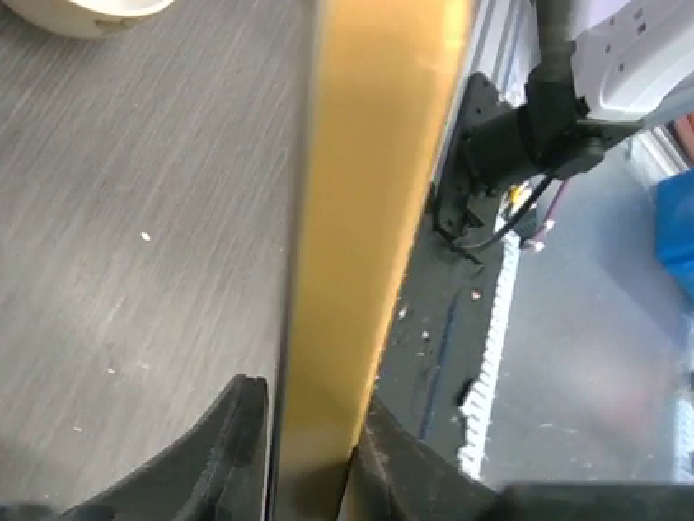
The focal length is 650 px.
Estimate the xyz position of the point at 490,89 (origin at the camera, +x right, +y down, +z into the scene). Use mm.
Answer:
(140, -167, 659)

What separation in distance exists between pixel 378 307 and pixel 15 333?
28.0 cm

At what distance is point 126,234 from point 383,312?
30.8 cm

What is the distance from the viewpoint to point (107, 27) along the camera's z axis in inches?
13.09

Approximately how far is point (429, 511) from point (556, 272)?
24.96 inches

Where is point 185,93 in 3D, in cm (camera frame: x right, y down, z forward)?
(-10.3, -10.6, 41.7)

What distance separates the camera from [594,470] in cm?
62.7

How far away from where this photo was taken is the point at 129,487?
0.267ft

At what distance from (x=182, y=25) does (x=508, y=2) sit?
46.2cm

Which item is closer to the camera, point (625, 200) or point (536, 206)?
point (536, 206)

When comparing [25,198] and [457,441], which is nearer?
[25,198]

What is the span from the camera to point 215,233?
0.402 metres

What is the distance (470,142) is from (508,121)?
0.126 feet

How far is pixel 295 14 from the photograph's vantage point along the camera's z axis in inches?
19.97

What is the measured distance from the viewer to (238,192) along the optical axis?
423 millimetres

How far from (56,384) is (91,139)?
5.49 inches

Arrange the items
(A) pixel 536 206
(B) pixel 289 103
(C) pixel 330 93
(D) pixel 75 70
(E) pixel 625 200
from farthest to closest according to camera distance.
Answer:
(E) pixel 625 200 > (A) pixel 536 206 > (B) pixel 289 103 > (D) pixel 75 70 > (C) pixel 330 93

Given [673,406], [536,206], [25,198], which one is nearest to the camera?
[25,198]

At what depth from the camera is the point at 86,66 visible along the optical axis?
1.224ft

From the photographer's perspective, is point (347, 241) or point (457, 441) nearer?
point (347, 241)

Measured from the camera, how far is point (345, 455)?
0.094 metres

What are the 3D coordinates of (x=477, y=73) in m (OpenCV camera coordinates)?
(0.126, -0.182, 0.653)

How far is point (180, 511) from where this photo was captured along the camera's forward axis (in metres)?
0.071
